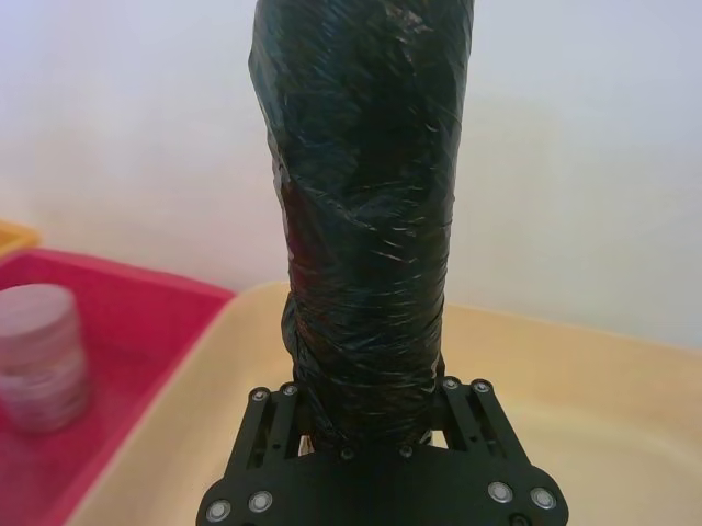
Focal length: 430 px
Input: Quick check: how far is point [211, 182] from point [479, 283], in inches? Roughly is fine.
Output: About 10 inches.
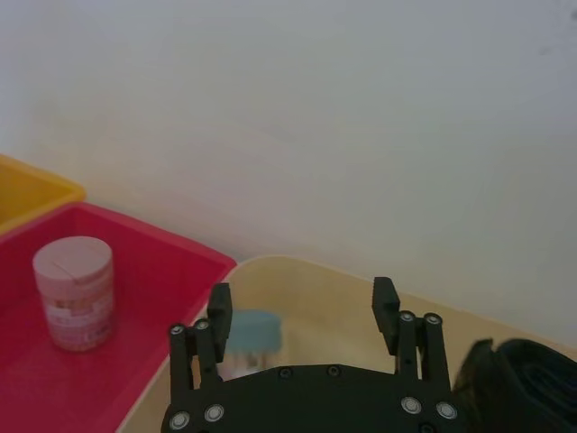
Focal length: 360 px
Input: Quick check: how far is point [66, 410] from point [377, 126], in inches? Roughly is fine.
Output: About 13 inches.
